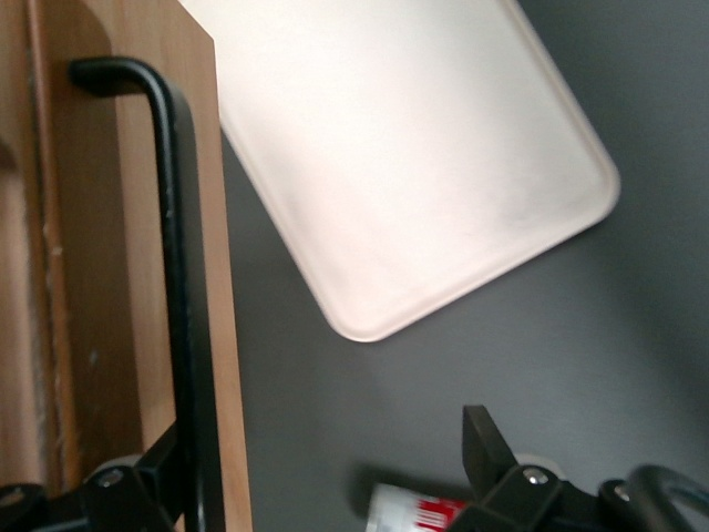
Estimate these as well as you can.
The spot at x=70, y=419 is 28.1 centimetres above the table.
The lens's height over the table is 38.1 centimetres.
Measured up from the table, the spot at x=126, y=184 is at 24.5 centimetres.
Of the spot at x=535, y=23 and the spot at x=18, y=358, the spot at x=18, y=358 is higher.
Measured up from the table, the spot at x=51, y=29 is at 27.3 centimetres.
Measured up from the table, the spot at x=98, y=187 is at 26.0 centimetres.
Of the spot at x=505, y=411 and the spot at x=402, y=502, the spot at x=402, y=502 is higher.
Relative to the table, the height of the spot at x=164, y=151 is 26.9 centimetres.
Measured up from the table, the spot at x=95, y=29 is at 25.4 centimetres.
